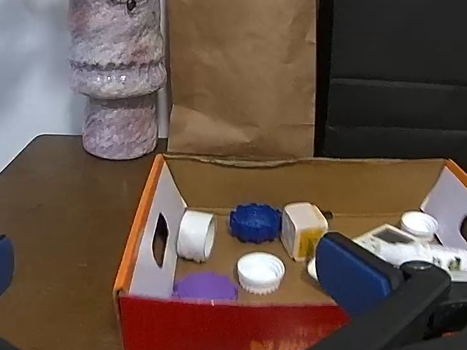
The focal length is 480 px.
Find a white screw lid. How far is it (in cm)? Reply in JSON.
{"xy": [262, 271], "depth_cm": 38.8}
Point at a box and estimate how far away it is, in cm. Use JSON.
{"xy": [258, 331], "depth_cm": 28.1}
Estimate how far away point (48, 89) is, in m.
0.754
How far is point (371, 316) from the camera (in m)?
0.074
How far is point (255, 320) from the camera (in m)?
0.278
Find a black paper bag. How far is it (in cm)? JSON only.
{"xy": [410, 21], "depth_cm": 53.6}
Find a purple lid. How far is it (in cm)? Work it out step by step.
Position in the image: (198, 285)
Edge pixels: (173, 286), (236, 286)
Apparent size = 236 - 173 = 63 px
True size ≈ 5.1 cm
Distance = focal length * true size / apparent size = 480 * 5.1 / 63 = 38.9 cm
